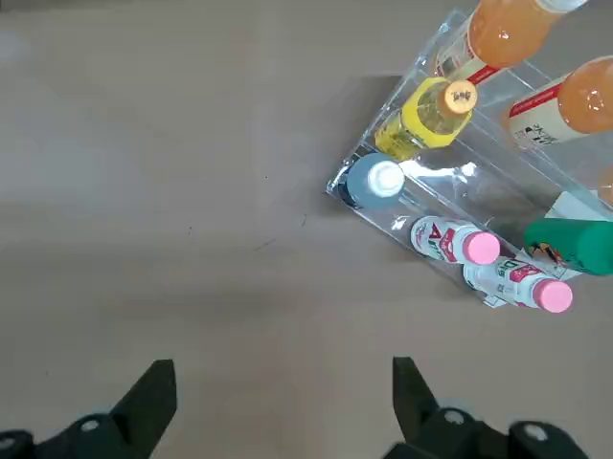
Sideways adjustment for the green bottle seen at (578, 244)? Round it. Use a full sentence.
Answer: The sideways correction needed to align the end effector with the green bottle seen at (578, 244) is 13 in to the right.
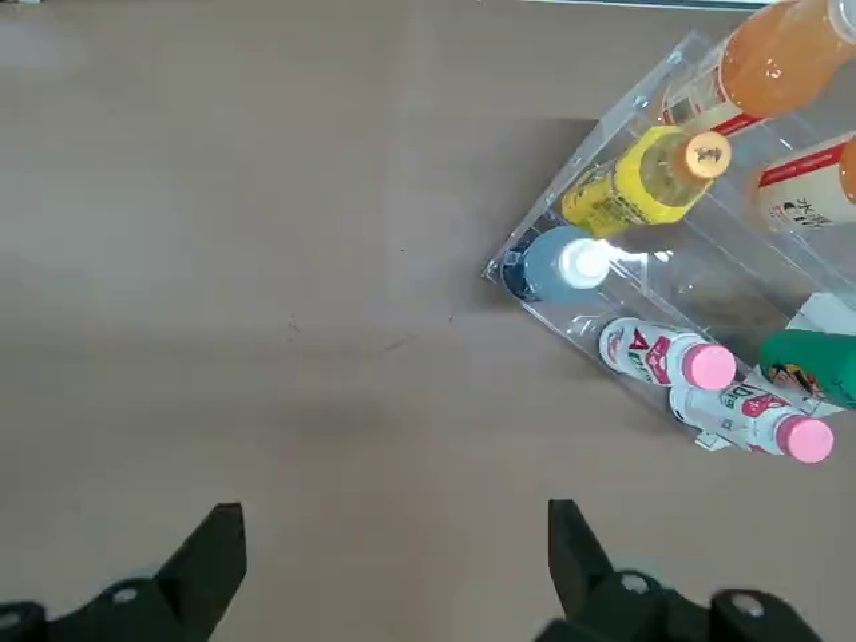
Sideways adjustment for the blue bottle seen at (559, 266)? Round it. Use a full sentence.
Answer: The sideways correction needed to align the end effector with the blue bottle seen at (559, 266) is 4 in to the right.
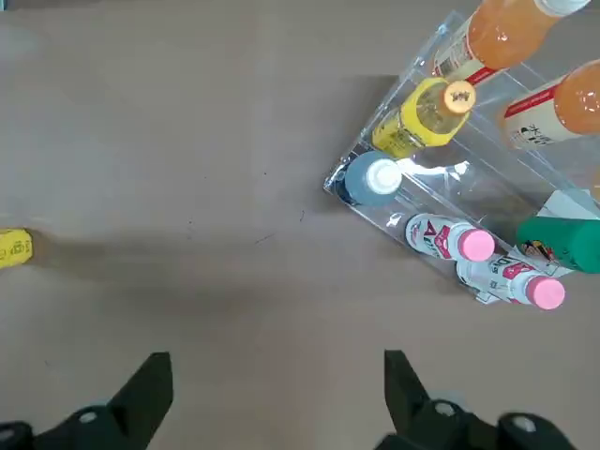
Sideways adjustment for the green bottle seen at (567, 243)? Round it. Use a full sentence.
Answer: The sideways correction needed to align the end effector with the green bottle seen at (567, 243) is 13 in to the right.
